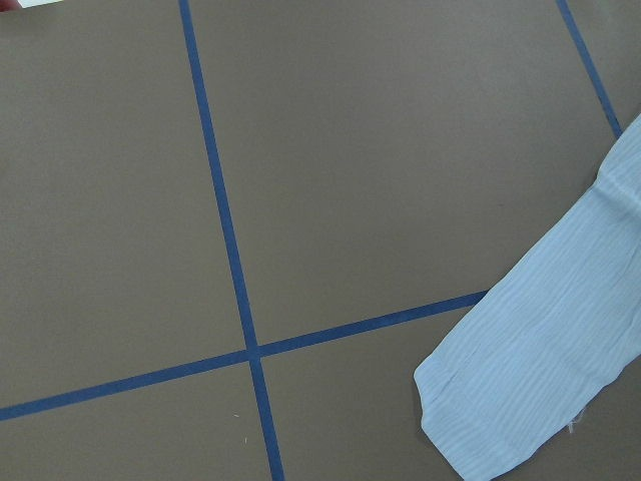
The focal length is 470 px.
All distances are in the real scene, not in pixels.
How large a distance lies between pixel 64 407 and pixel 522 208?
443 millimetres

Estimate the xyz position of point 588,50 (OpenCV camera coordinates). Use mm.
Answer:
(283, -204, 490)

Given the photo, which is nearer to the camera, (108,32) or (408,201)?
(408,201)

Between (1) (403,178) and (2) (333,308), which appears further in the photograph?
(1) (403,178)

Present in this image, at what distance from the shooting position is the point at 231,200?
43.5 cm

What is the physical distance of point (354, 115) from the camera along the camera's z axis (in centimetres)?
46.1

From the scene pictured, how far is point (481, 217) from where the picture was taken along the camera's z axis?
17.34 inches

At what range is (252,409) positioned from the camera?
392mm

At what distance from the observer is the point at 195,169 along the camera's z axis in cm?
44.2

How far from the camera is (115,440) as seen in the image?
15.05 inches

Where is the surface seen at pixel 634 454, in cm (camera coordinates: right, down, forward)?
(26.6, 18.0, 39.3)

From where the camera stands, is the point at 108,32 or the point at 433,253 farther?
the point at 108,32

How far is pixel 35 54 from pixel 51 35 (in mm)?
26

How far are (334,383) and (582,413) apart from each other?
0.706 ft

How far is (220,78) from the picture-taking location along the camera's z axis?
46.6 cm

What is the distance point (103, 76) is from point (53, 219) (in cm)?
15.2

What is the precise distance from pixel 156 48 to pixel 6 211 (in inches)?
8.39

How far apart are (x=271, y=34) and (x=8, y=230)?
315 millimetres

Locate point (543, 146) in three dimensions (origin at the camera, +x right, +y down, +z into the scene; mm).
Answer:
(220, -95, 461)

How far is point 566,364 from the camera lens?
1.337 feet

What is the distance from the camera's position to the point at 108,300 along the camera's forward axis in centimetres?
40.9
